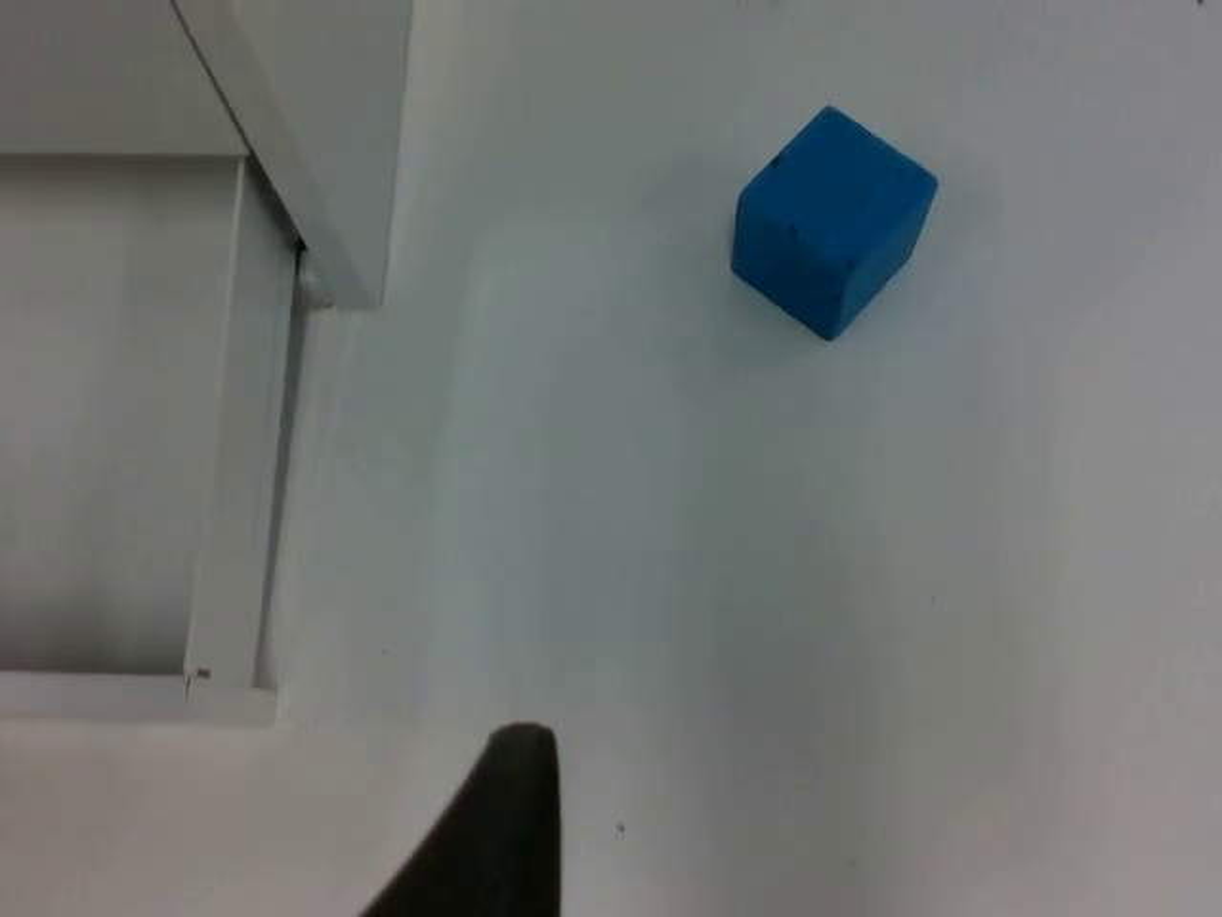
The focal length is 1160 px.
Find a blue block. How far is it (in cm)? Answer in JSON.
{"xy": [835, 218], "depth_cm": 39.9}
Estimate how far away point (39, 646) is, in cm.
41.1
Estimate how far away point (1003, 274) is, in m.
0.45
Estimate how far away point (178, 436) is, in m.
0.44
